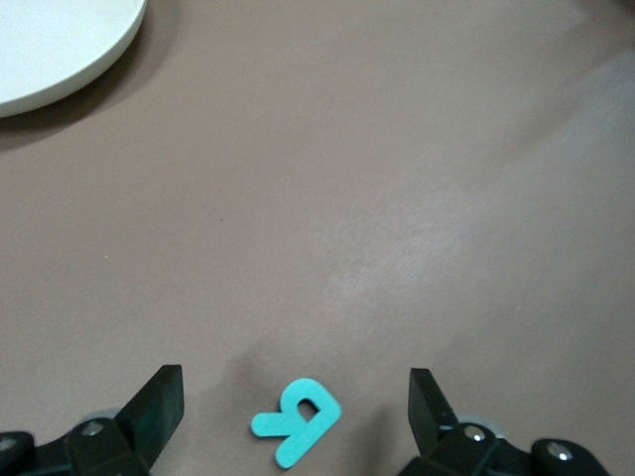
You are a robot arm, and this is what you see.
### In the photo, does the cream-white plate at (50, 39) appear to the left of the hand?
Yes

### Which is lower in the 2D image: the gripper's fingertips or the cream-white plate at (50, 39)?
The gripper's fingertips are lower in the 2D image.

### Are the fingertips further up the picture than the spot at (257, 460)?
Yes.

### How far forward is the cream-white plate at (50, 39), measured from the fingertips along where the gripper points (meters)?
I'd say 0.101 meters.

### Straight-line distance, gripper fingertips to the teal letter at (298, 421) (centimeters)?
1.4 centimeters away.

